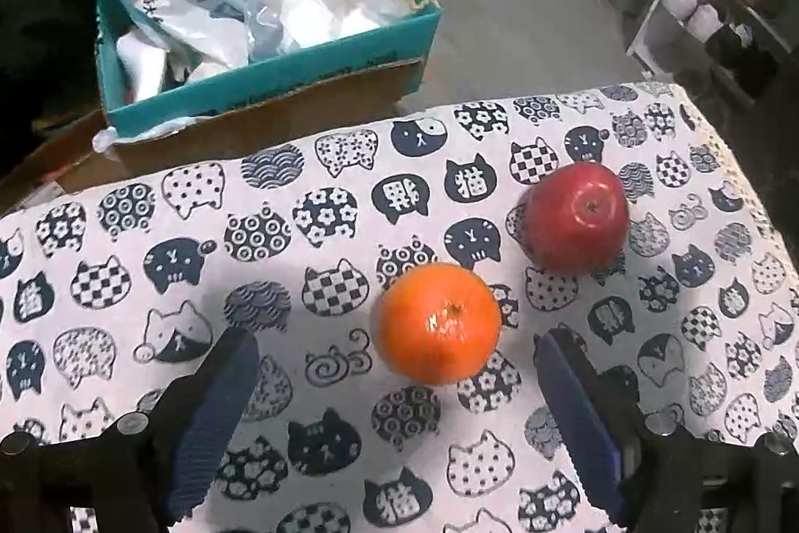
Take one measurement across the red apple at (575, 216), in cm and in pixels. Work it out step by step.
Real span ≈ 7.3 cm
Edge pixels: (575, 161), (575, 276)
Apparent span = 276 - 161 = 115 px
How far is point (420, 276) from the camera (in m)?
0.235
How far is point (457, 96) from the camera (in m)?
0.887
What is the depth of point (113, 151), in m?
0.369
